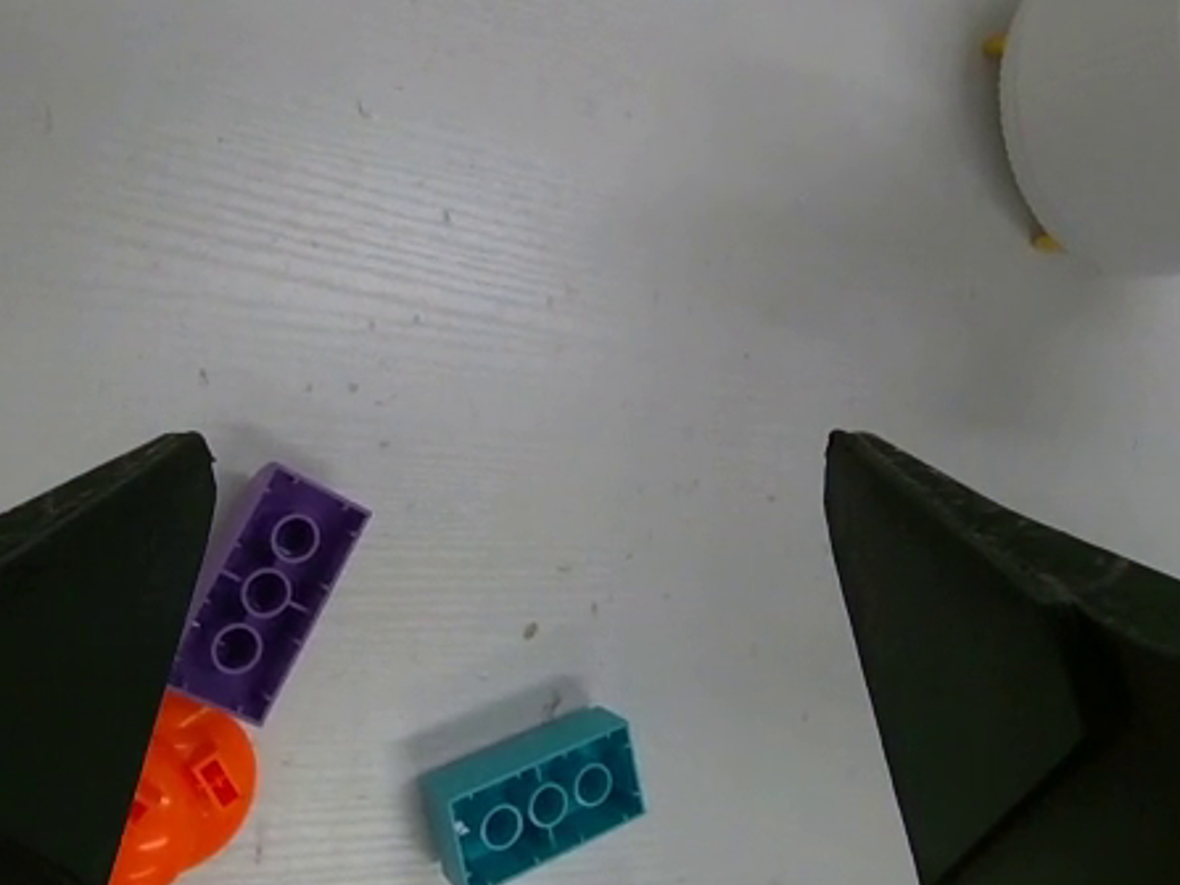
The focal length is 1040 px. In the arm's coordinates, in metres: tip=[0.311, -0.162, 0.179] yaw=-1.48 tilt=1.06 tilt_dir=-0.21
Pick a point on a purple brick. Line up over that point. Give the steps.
Purple brick: pixel (294, 537)
Where the gripper would land: (259, 451)
Gap right in the image: about 0.007 m
Gap up in the image: about -0.024 m
Image right, in the arm's axes = (cos(yaw), sin(yaw)) = (cos(-1.48), sin(-1.48)) = (0.091, -0.996)
Image up, in the arm's axes = (-sin(yaw), cos(yaw)) = (0.996, 0.091)
Move = gap right * image right + gap up * image up = 0.007 * (0.091, -0.996) + (-0.024) * (0.996, 0.091) = (-0.023, -0.009) m
Target = tip + move = (0.311, -0.162) + (-0.023, -0.009) = (0.288, -0.171) m
Length of the move = sqrt((-0.023)^2 + (-0.009)^2) = 0.025 m
Lined up before the move (within 0.02 m)? 0.025 >= 0.02, so no
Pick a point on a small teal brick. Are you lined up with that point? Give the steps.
Small teal brick: pixel (553, 788)
Where the gripper would land: (259, 451)
Gap right in the image: about 0.087 m
Gap up in the image: about -0.103 m
Image right, in the arm's axes = (cos(yaw), sin(yaw)) = (cos(-1.48), sin(-1.48)) = (0.091, -0.996)
Image up, in the arm's axes = (-sin(yaw), cos(yaw)) = (0.996, 0.091)
Move = gap right * image right + gap up * image up = 0.087 * (0.091, -0.996) + (-0.103) * (0.996, 0.091) = (-0.095, -0.096) m
Target = tip + move = (0.311, -0.162) + (-0.095, -0.096) = (0.216, -0.258) m
Length of the move = sqrt((-0.095)^2 + (-0.096)^2) = 0.135 m
Lined up (within 0.02 m)? 0.135 >= 0.02, so no
